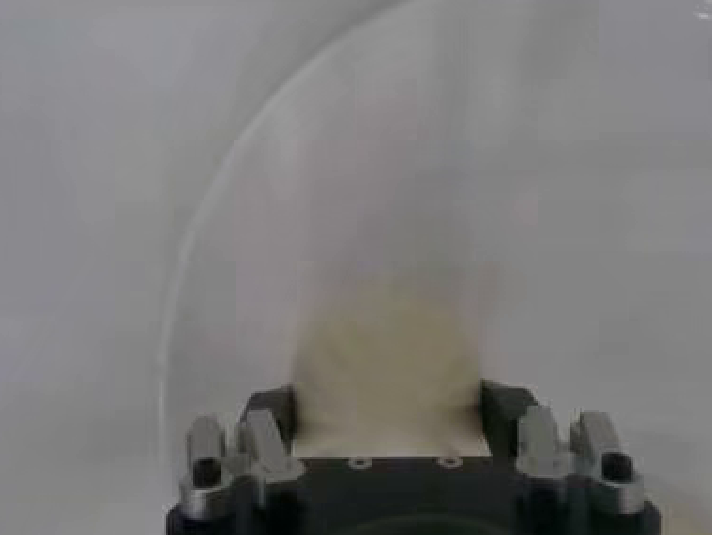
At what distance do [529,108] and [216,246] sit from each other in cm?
13.3

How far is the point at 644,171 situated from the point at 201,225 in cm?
17.6

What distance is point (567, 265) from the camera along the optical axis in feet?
0.821

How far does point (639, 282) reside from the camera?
0.251m

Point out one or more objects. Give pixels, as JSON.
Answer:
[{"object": "baozi", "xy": [393, 367]}]

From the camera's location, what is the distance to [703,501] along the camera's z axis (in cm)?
25.1

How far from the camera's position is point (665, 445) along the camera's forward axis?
0.250 meters

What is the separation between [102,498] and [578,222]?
0.221m

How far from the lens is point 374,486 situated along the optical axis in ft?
0.499

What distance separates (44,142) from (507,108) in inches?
7.32

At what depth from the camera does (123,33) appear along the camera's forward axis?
0.825ft

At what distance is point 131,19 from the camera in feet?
0.825

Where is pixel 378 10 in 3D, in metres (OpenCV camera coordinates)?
(0.009, -0.105, 0.253)

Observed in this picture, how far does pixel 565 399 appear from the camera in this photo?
0.820ft

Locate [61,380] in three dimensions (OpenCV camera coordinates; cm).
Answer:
(-11.8, 4.5, 25.0)
